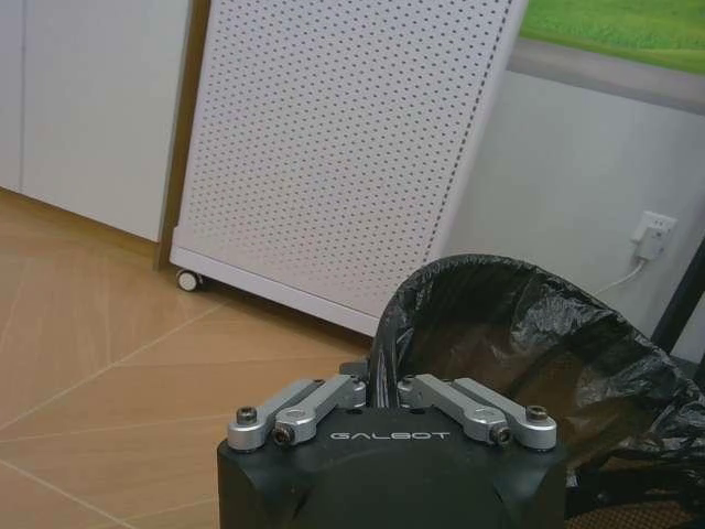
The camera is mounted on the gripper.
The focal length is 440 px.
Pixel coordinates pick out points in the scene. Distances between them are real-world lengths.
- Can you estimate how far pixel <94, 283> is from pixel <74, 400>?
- 37.9 cm
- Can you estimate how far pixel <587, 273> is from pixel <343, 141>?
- 85.3 cm
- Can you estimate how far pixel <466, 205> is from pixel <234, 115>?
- 71.0 cm
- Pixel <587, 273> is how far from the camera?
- 123.7 cm
